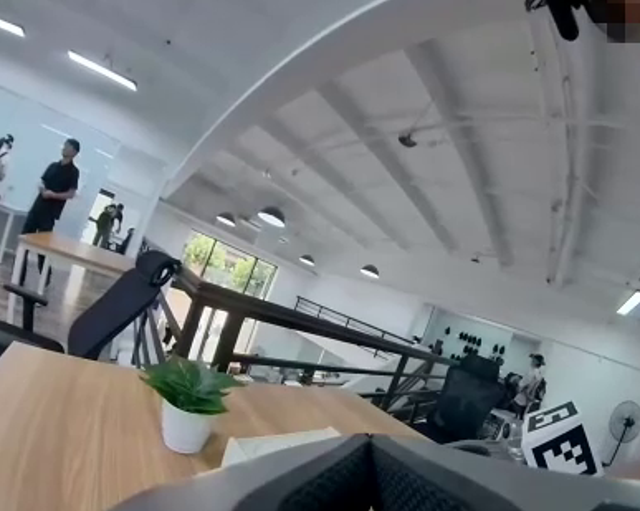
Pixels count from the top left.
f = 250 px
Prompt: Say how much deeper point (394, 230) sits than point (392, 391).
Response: 4.14 meters.

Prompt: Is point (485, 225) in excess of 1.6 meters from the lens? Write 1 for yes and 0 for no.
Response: 1

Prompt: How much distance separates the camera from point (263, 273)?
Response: 6.54 meters.

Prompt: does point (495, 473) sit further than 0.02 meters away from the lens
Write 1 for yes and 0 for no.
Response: 1

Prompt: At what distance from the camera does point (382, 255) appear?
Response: 6.42 meters.

